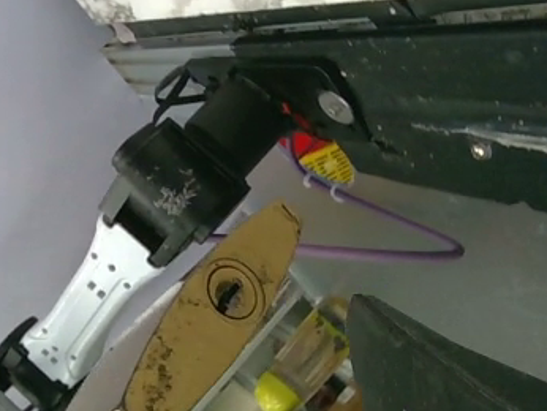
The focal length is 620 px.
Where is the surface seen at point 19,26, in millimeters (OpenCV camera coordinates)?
(-270, -192, 636)

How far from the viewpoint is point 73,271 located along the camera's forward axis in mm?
729

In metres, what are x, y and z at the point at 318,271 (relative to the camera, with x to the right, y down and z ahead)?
(0.056, 0.085, 0.814)

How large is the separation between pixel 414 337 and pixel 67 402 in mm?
498

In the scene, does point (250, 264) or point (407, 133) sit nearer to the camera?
point (250, 264)

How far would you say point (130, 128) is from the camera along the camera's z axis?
2.412ft

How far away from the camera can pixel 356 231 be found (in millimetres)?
604

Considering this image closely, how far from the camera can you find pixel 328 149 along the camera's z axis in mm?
497

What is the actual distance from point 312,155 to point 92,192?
314 millimetres

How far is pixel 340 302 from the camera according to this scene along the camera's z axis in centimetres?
83.2

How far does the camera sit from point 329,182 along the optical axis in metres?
0.546

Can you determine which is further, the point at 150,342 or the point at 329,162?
the point at 329,162

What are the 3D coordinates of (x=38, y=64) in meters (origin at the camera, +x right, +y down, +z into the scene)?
(-0.257, -0.155, 0.657)

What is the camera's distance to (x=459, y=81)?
1.091 feet

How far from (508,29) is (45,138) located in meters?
0.530

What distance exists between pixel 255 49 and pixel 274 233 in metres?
0.335

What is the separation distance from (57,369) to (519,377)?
50.3 centimetres

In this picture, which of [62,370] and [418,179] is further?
[62,370]

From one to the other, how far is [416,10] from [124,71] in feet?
1.514

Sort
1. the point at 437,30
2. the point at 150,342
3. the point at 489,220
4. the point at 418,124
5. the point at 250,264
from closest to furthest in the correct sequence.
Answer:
the point at 150,342, the point at 250,264, the point at 437,30, the point at 418,124, the point at 489,220

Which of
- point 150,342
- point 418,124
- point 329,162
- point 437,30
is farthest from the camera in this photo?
point 329,162

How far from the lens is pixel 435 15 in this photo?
1.026ft

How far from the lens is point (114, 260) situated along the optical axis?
0.458 m
